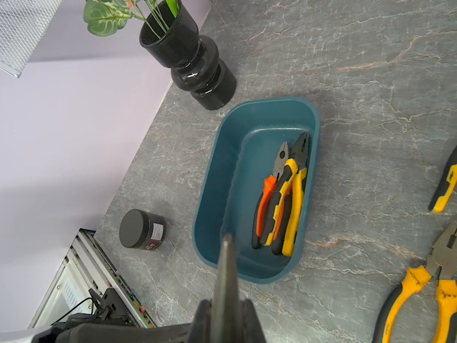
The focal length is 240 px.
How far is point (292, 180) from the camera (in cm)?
35.3
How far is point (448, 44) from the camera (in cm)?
32.2
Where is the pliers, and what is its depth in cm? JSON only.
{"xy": [449, 245], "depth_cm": 25.0}
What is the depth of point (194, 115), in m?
0.544
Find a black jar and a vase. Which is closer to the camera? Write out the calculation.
Black jar: pixel (142, 226), depth ≈ 44.0 cm
Vase: pixel (185, 52), depth ≈ 39.8 cm
Depths: 39.8 < 44.0
Closer: vase
